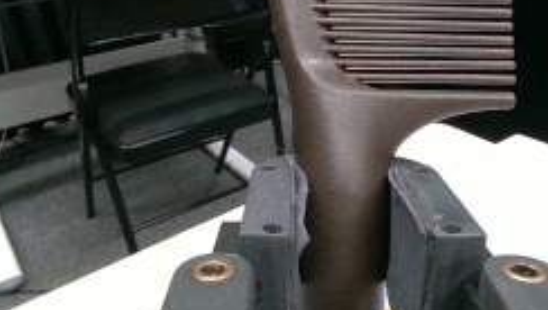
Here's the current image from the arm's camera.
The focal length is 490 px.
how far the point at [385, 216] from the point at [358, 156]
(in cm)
1.4 centimeters
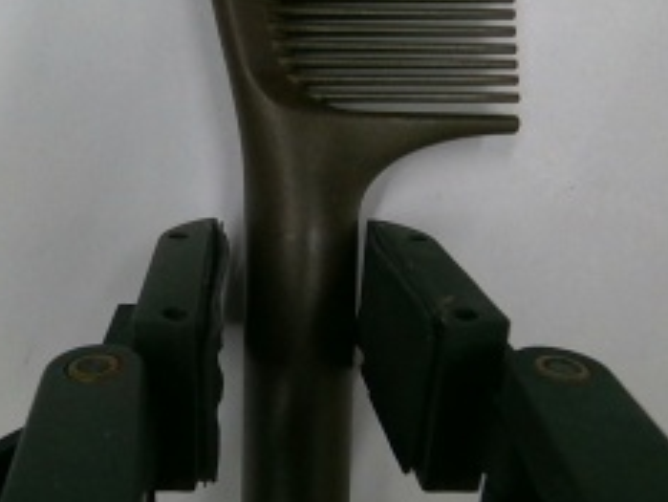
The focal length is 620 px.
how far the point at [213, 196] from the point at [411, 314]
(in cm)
4.8 centimeters
